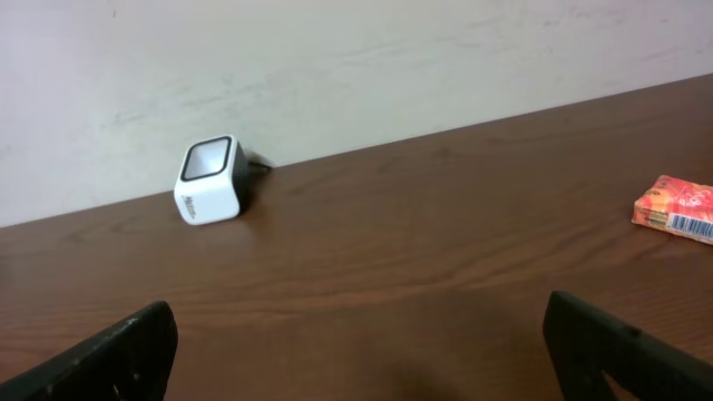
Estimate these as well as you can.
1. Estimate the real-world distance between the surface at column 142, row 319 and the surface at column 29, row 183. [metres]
Somewhere around 0.79 metres.
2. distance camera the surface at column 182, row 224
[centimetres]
Estimated at 55 centimetres.
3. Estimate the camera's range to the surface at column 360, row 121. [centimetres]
60 centimetres or so.
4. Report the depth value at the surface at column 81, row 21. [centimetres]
I'd say 52 centimetres.
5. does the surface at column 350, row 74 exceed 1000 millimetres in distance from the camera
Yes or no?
no
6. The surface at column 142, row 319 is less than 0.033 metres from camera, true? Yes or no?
no
